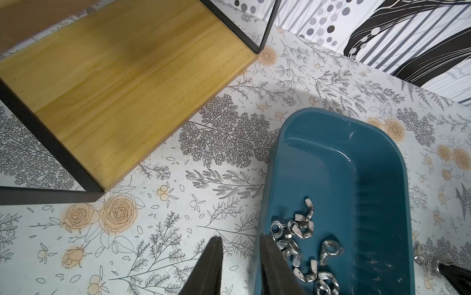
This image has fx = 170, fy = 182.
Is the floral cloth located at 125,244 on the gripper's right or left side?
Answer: left
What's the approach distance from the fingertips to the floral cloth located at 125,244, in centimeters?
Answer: approx. 5.8 centimeters
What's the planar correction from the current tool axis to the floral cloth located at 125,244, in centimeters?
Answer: left 12.6 centimeters; down 8.7 centimeters
